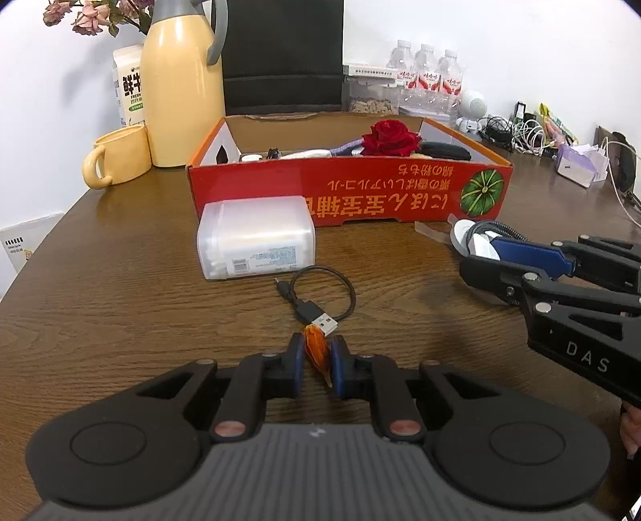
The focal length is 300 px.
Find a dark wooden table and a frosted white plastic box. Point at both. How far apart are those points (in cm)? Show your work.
Dark wooden table: pixel (121, 312), depth: about 18.9 cm
Frosted white plastic box: pixel (255, 239), depth: about 20.1 cm
Gap across the image: about 11.9 cm
Depth gap = 20.1 - 18.9 = 1.2 cm
Total distance = sqrt(gap across the image^2 + depth gap^2) = sqrt(11.9^2 + 1.2^2) = 12.0 cm
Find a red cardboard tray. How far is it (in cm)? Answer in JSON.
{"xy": [351, 192], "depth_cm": 25.5}
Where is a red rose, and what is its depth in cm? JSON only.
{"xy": [390, 138], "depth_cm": 26.9}
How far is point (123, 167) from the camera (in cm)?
37.6
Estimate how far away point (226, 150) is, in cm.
35.1
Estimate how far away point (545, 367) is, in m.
0.156
